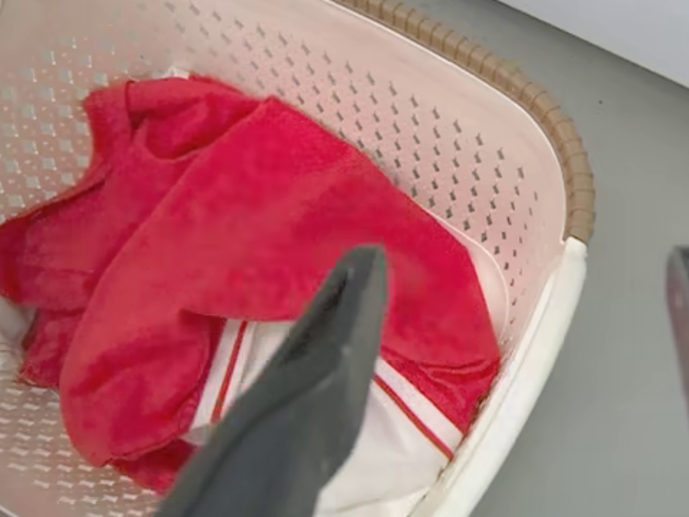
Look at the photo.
**What depth would a depth sensor at the camera report for the spot at (635, 137) in centimeters? No need to be exact. Reply in plain English.**
The estimated depth of the spot at (635, 137) from the camera is 44 centimeters.

**camera to the basket @ (74, 33) distance pls
I need it in centimeters. No need to be exact. Reply in plain English.**
The distance from the camera to the basket @ (74, 33) is 39 centimeters.

**i need the depth for the spot at (430, 458)
I need it in centimeters. No need to be exact. Reply in plain English.**
Measured from the camera, the spot at (430, 458) is 34 centimeters away.

**Say the depth of the spot at (652, 359). I need it in centimeters. No need to be exact. Reply in plain English.**
The spot at (652, 359) sits 39 centimeters from the camera.

**So how far away from us is the spot at (158, 113) in this picture in centimeters? No need to be exact. Reply in plain English.**
Looking through the camera, the spot at (158, 113) is about 43 centimeters away.

